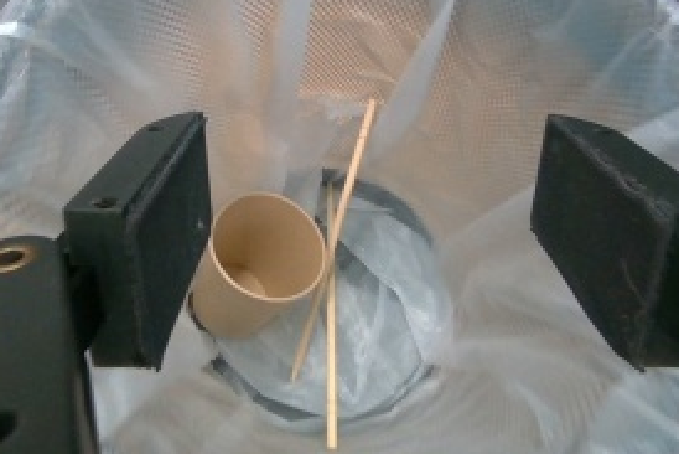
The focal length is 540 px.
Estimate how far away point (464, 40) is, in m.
0.261
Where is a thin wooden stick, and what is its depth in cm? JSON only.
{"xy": [370, 110], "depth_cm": 33.1}
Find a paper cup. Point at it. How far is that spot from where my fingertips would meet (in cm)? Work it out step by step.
Where the fingertips would meet: pixel (387, 168), depth ~ 11.2 cm
Paper cup: pixel (261, 271), depth ~ 37.9 cm
Ahead = object depth - fingertip depth = 37.9 - 11.2 = 26.7 cm
Right of the fingertips ~ -6.5 cm
Down from the fingertips ~ 7.7 cm
Distance = sqrt(ahead**2 + right**2 + down**2) = sqrt(26.7**2 + (-6.5)**2 + 7.7**2) = 28.5 cm
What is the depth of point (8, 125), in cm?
14.6
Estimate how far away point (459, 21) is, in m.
0.253
